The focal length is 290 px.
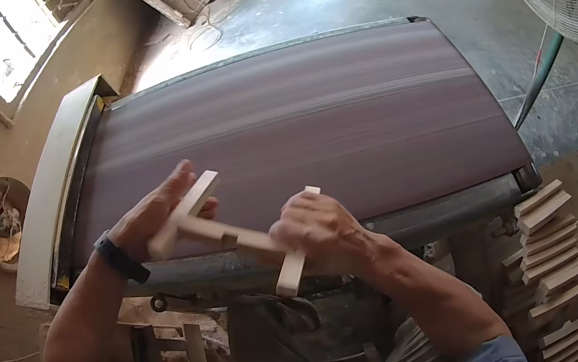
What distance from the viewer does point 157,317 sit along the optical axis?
1176mm

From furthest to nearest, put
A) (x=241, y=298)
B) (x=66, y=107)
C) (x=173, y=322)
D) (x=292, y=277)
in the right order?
(x=173, y=322), (x=66, y=107), (x=241, y=298), (x=292, y=277)

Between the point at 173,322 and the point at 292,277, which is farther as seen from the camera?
the point at 173,322

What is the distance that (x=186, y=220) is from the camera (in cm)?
30.0

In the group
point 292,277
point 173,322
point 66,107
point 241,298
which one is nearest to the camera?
point 292,277

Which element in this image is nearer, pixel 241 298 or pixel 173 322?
pixel 241 298

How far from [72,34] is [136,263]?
2.39m

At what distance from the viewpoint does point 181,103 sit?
2.020 ft

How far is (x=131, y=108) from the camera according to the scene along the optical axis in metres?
0.67

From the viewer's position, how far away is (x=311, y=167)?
47.1cm

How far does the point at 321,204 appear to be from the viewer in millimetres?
301

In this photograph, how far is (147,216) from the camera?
0.27 meters

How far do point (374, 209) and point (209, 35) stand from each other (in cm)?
248.7

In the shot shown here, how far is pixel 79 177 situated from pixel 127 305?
0.96 m

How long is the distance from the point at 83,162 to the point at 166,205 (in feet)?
1.73

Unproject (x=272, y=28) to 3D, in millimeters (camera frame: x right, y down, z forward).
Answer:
(-133, -1276, 2168)

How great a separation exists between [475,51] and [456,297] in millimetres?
2322

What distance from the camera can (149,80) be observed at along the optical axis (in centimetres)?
218.1

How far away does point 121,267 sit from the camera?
0.26m

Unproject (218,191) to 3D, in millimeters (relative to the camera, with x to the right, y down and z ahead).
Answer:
(-126, 20, 501)

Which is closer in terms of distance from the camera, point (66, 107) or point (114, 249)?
point (114, 249)

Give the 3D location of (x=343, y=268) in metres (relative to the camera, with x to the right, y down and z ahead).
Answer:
(0.057, 0.092, 0.288)

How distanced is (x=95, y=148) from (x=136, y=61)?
2.38 metres
